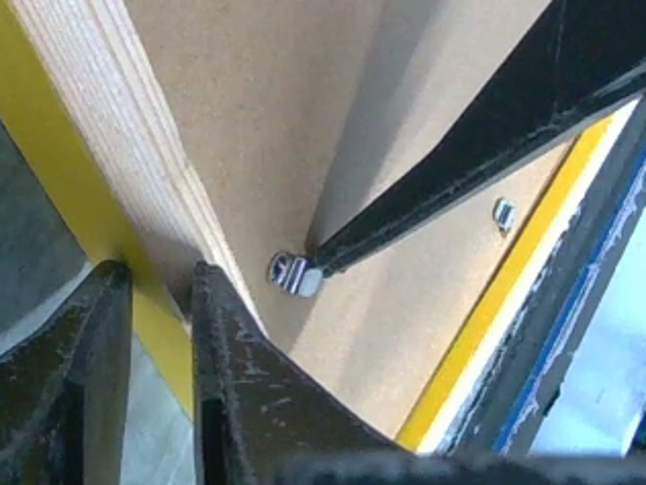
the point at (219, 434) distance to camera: 81 mm
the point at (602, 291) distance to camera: 508 mm
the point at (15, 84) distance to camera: 116 mm
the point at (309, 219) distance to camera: 194 mm
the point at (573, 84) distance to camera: 145 mm
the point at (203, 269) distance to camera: 137 mm
